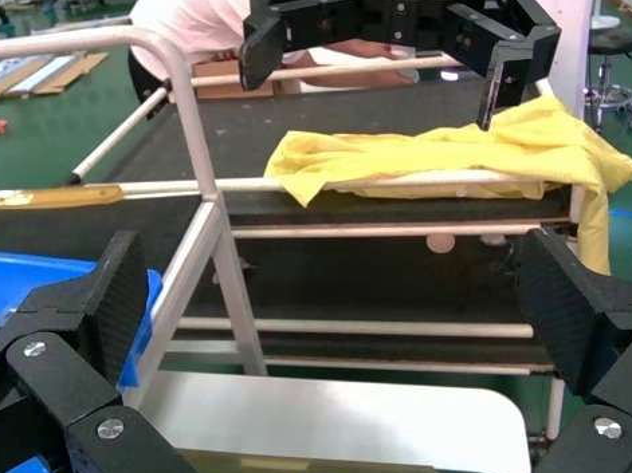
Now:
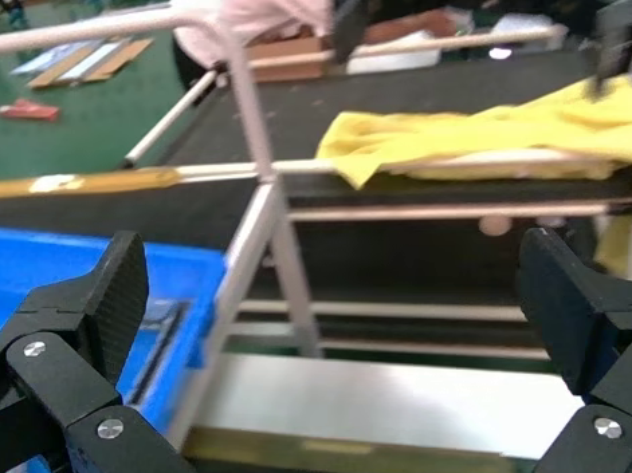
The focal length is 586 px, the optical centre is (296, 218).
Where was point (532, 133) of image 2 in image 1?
[472, 154]
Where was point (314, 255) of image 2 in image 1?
[260, 272]
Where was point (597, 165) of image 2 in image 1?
[534, 186]
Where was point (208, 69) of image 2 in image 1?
[162, 84]
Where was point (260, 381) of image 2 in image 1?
[201, 398]
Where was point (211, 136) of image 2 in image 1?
[160, 152]
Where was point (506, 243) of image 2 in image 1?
[449, 260]
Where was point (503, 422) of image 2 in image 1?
[438, 436]
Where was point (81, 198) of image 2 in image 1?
[20, 215]
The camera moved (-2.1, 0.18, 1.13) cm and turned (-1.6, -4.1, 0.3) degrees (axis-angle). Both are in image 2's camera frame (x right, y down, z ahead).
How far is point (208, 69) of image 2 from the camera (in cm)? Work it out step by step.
Same point in image 1: (162, 84)
Lens distortion: small
Without the rotation = (162, 84) rotated by (1.6, 4.1, -0.3) degrees = (204, 69)
Parallax in x = 204 - 208 = -4 px, too small to triangulate
Estimated depth ≈ 181.0 cm
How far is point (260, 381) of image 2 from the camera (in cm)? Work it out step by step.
Same point in image 1: (201, 398)
Lens distortion: small
Without the rotation = (201, 398) rotated by (1.6, 4.1, -0.3) degrees = (245, 379)
Parallax in x = 245 - 260 = -15 px
Pixels from centre = 245 - 296 = -51 px
Depth = (focal length × move right - pixels from centre × move ahead) / parallax = (586 × (-2.1) - (-51) × 1.13) / (-15) = (-1230.6 - (-57.63)) / (-15) = -1172.97 / (-15) = 78.2 cm
